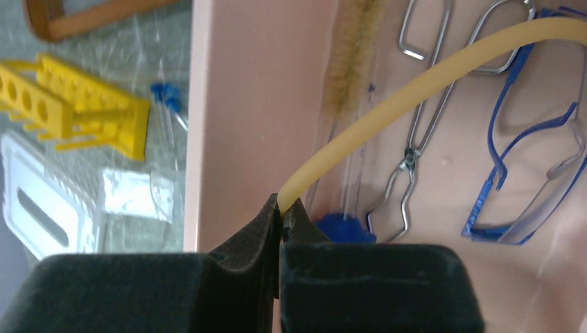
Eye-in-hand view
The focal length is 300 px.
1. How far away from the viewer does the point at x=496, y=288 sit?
about 8.4 in
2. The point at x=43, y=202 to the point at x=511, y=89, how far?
about 26.2 in
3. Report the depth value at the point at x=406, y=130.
about 8.9 in
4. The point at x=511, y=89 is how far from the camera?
about 7.5 in
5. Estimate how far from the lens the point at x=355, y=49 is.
about 7.7 in
